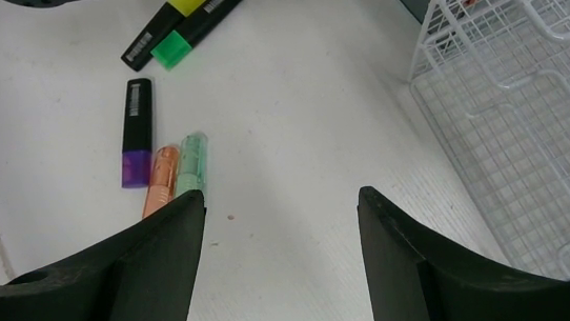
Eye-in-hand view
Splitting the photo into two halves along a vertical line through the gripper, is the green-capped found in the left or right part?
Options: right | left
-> left
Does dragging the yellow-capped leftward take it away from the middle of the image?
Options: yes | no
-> yes
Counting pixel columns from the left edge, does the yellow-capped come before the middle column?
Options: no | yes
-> yes
